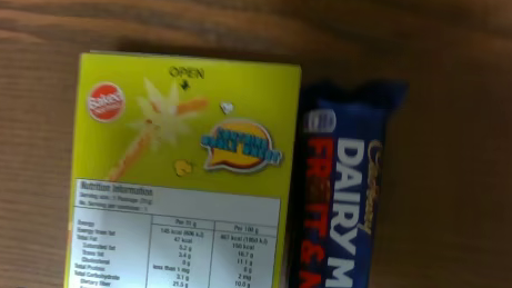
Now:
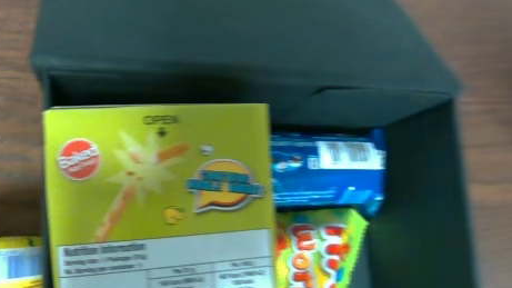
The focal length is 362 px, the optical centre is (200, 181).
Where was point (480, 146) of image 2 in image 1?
out of view
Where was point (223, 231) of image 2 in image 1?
moved
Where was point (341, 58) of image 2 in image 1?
out of view
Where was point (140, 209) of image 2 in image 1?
moved
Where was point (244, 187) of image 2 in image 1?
moved
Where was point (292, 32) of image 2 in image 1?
out of view
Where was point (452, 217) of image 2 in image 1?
out of view
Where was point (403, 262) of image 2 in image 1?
out of view
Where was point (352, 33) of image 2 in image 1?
out of view
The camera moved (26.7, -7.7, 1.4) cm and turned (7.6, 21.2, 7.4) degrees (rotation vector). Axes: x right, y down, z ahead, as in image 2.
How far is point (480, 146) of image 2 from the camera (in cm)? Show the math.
Same point in image 1: out of view, so can't triangulate
Depth by eye ≈ 28.5 cm
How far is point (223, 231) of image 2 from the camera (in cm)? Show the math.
Same point in image 1: it moved, so can't triangulate
Depth by eye ≈ 13.7 cm
